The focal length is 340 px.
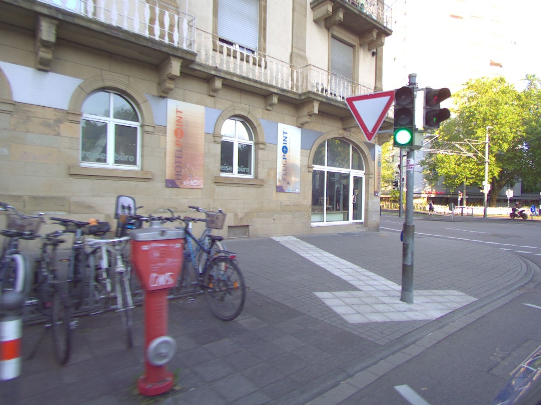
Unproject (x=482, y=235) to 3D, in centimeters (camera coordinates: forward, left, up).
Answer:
(1548, -961, -143)

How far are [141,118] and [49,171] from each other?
2.42 metres

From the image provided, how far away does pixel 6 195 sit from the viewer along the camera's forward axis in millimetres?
6430

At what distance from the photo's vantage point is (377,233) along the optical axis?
1318 cm

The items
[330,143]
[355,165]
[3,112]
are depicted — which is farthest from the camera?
[355,165]

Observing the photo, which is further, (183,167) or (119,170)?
(183,167)

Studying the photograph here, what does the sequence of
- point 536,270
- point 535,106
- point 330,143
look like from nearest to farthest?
1. point 536,270
2. point 330,143
3. point 535,106

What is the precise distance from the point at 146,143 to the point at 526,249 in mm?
11882

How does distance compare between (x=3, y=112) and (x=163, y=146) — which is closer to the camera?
(x=3, y=112)

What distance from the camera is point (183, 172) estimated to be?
29.1 feet

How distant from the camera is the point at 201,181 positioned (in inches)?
364

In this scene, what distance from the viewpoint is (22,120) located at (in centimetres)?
658

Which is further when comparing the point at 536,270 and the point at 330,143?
the point at 330,143

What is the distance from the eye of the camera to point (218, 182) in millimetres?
9583

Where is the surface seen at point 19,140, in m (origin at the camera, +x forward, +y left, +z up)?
(6.54, 4.98, 1.18)

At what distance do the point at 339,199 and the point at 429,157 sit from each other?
174 feet

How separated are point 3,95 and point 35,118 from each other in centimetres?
63

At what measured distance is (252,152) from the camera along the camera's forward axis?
10616 millimetres

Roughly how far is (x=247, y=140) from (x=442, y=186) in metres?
68.1

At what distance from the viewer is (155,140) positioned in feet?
27.4

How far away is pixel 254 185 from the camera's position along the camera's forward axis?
10.4 metres

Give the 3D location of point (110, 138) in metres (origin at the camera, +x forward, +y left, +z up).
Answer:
(9.51, 4.58, 1.75)

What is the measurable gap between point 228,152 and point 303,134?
5575mm
